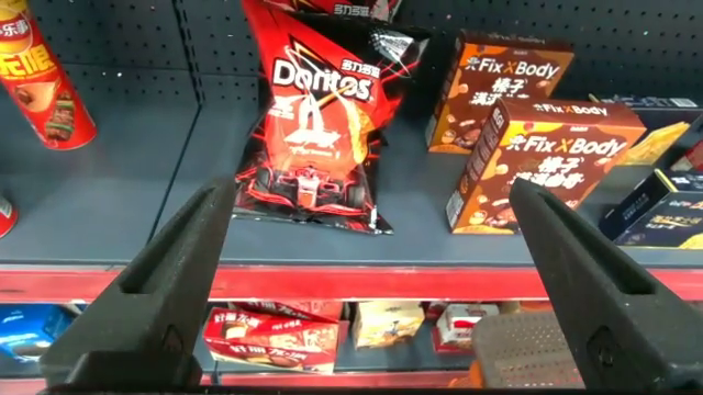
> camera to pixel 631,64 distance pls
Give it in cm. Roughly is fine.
53 cm
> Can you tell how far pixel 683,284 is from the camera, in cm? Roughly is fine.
44 cm
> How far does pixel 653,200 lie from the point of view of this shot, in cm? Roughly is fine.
39 cm
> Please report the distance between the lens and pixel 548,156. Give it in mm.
342 mm
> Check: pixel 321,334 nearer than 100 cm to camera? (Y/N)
Y
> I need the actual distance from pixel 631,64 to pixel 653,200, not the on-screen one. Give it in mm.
261 mm
